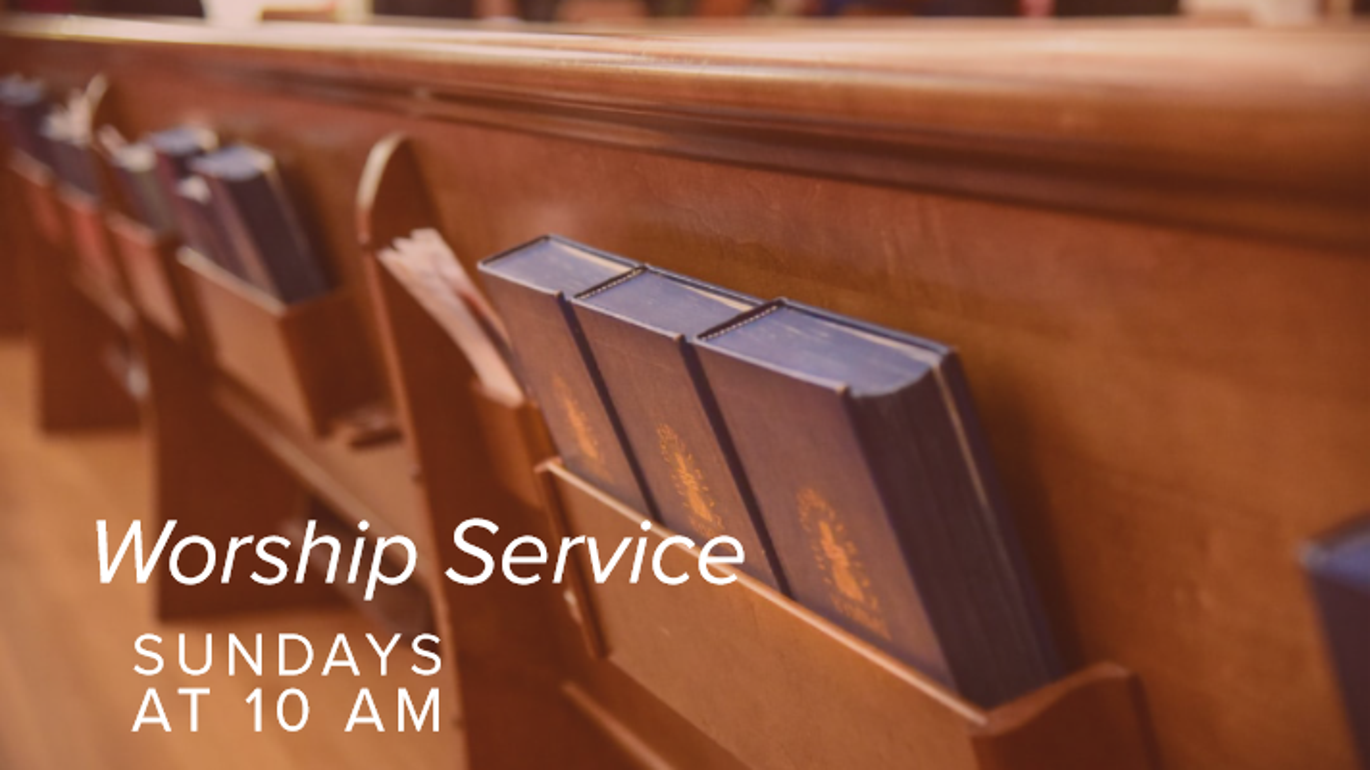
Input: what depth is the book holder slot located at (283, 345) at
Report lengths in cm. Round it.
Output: 189 cm, roughly.
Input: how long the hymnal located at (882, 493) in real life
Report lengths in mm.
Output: Looks like 225 mm.
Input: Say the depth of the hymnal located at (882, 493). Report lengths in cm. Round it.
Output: It's roughly 93 cm from the lens.
